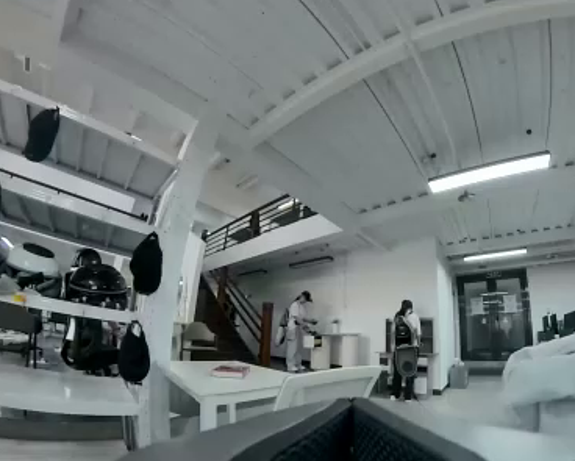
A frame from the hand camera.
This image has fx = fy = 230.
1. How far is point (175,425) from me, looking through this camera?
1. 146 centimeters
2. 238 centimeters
1
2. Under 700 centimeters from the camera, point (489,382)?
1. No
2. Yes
2
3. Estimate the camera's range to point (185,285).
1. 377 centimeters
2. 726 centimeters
1
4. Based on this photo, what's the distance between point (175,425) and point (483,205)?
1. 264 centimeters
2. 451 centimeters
2
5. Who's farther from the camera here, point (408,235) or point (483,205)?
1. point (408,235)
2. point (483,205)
1
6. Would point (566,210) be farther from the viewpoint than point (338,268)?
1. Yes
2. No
2
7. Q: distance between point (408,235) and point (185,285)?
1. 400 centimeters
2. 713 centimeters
1
